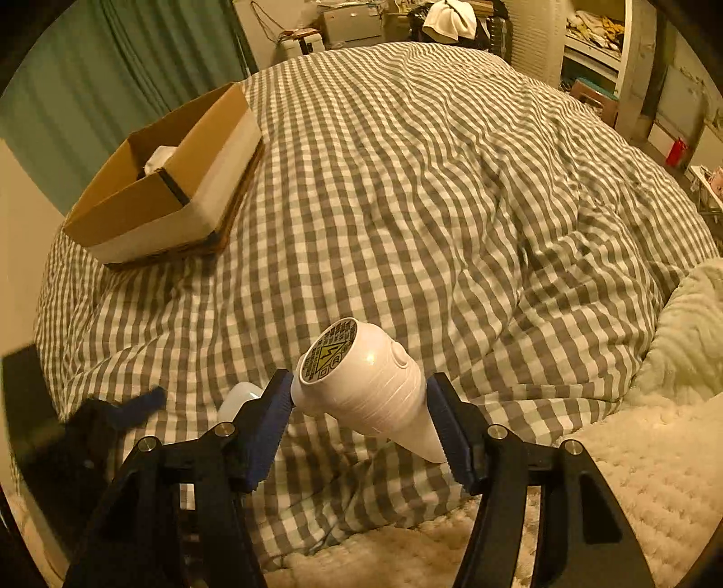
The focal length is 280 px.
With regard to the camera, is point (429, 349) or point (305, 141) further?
point (305, 141)

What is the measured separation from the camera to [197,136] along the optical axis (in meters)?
0.18

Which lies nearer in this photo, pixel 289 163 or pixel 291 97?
pixel 289 163

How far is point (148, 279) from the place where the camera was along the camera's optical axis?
0.822 feet

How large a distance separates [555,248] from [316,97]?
0.40 metres

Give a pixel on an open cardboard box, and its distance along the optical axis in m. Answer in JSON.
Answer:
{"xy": [180, 180], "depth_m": 0.175}

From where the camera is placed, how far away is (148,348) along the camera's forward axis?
0.20 m

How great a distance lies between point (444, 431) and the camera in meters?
0.08

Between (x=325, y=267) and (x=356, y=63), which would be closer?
(x=325, y=267)

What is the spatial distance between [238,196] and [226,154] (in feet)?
0.17

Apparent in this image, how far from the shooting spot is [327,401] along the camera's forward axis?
3.73 inches

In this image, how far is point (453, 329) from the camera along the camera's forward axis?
8.29 inches

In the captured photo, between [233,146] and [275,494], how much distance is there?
330 millimetres

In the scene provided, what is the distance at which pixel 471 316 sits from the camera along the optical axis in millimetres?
213

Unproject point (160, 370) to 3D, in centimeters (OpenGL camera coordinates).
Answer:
(-18.1, -6.0, -19.8)

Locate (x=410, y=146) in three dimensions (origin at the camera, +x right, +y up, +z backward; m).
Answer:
(0.057, 0.181, -0.281)

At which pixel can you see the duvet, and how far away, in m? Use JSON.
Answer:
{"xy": [429, 190], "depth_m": 0.254}

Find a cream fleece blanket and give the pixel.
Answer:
(633, 452)

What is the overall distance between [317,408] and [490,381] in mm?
126

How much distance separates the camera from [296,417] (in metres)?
0.20
